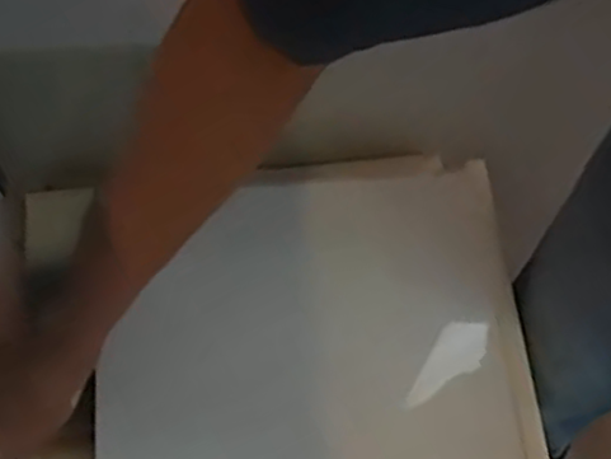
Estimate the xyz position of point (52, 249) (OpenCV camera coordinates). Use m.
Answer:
(-0.227, 0.018, 0.755)

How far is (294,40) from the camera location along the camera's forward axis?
13.97 inches

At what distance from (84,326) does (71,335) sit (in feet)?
0.039

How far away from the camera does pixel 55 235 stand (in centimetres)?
75.5

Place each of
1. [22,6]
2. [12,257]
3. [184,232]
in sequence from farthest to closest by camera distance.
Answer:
1. [12,257]
2. [22,6]
3. [184,232]

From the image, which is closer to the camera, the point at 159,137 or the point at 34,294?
the point at 159,137

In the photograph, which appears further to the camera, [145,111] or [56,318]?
[56,318]

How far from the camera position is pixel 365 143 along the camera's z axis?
2.551 ft

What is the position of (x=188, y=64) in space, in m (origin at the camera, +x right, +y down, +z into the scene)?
(-0.057, -0.081, 0.419)

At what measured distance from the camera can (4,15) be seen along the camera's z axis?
2.237 feet

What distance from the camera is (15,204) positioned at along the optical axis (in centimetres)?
75.1

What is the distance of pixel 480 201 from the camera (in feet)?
2.476

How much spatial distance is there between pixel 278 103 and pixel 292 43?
9.4cm

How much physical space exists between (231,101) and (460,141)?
0.387 metres

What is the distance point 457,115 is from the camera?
2.537 ft

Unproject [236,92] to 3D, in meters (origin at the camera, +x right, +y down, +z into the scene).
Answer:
(-0.035, -0.069, 0.436)

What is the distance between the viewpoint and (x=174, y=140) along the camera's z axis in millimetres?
445

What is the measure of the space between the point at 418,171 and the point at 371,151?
0.149 feet

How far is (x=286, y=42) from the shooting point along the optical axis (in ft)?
1.168

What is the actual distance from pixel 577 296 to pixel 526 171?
0.198m

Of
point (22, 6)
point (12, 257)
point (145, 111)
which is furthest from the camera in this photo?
point (12, 257)

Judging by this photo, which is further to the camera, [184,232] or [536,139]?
[536,139]

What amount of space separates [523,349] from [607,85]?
9.33 inches
